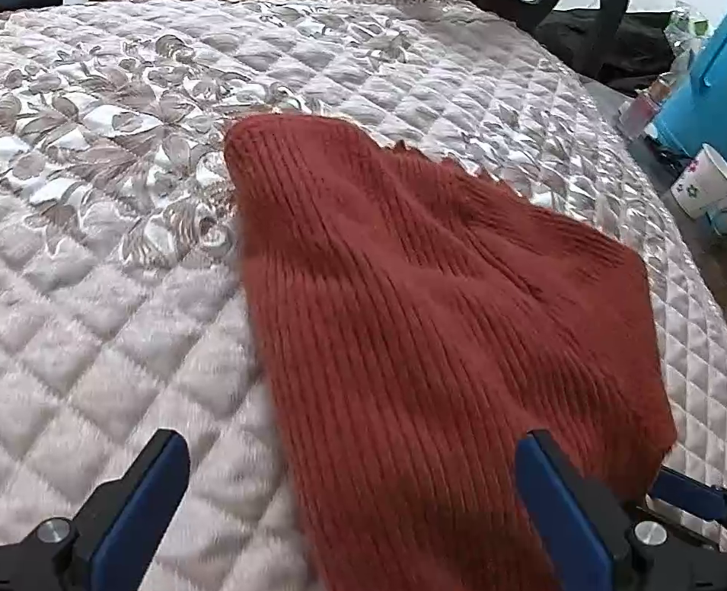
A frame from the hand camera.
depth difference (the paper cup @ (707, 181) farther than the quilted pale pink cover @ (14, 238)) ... 25 cm
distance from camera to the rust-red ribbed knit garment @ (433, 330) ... 15 cm
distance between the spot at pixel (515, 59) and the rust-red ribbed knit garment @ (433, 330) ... 43 cm
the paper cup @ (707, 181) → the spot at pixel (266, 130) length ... 50 cm
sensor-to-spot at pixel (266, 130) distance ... 18 cm
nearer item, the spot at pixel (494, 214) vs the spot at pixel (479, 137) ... The spot at pixel (494, 214)
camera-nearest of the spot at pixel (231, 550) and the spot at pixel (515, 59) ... The spot at pixel (231, 550)
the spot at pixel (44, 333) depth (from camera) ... 16 cm
